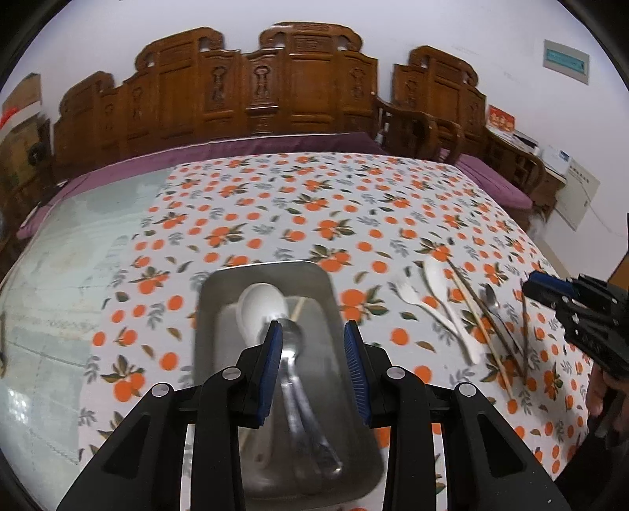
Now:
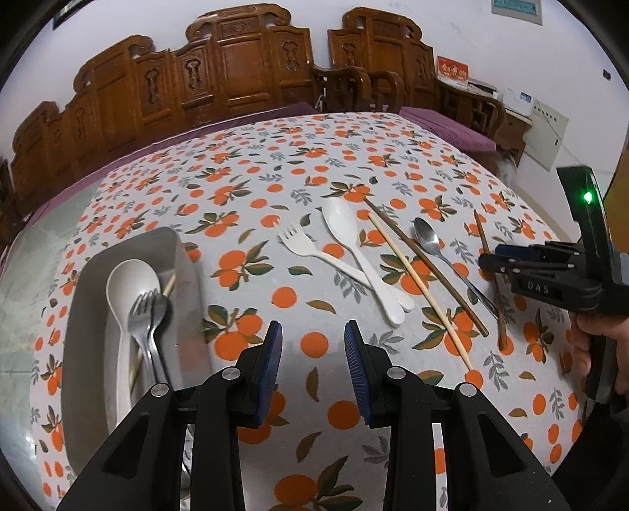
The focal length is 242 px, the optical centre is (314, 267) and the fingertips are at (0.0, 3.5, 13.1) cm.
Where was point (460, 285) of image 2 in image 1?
[509, 339]
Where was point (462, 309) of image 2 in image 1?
[509, 356]
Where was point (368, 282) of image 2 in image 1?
[457, 332]
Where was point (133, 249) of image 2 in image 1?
[264, 273]
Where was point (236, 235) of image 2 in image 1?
[352, 275]
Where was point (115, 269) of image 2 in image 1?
[247, 291]
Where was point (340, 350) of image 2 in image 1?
[438, 379]
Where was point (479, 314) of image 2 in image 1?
[519, 361]
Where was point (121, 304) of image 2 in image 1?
[252, 326]
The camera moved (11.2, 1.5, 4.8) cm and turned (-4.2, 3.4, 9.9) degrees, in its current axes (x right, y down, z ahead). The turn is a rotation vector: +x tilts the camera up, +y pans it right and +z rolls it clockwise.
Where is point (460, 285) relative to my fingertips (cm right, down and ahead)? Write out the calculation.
Same point in image 1: (509, 339)
Lens distortion: too large to triangulate
Depth ~ 20.4 cm
Right of the camera ~ 14.3 cm
Down from the camera ~ 1.8 cm
Offset = (right, down, depth) - fingertips = (14.3, 1.8, 20.4) - (0.0, 3.5, 13.1) = (14.3, -1.7, 7.3) cm
Is that point where the fingertips would close? no
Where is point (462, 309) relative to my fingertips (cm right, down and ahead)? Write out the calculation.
Same point in image 1: (509, 356)
Lens distortion: too large to triangulate
Depth ~ 18.7 cm
Right of the camera ~ 13.5 cm
Down from the camera ~ 3.8 cm
Offset = (right, down, depth) - fingertips = (13.5, 3.8, 18.7) - (0.0, 3.5, 13.1) = (13.5, 0.3, 5.6) cm
Is that point where the fingertips would close? no
